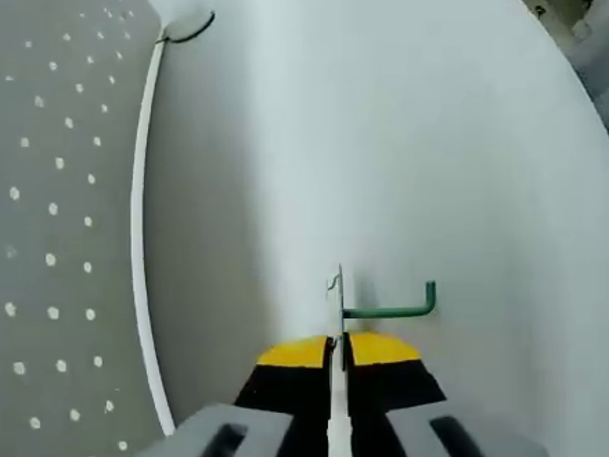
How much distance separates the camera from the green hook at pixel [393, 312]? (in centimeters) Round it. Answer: Roughly 14 centimeters.
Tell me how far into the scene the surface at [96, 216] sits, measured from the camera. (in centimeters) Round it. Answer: 14 centimeters, roughly.
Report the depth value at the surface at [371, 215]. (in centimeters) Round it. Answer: I'd say 15 centimeters.
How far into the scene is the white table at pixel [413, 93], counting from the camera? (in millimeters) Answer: Roughly 160 millimeters from the viewpoint.
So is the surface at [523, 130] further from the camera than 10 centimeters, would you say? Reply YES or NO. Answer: YES
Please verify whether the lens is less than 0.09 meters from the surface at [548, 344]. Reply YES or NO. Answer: NO
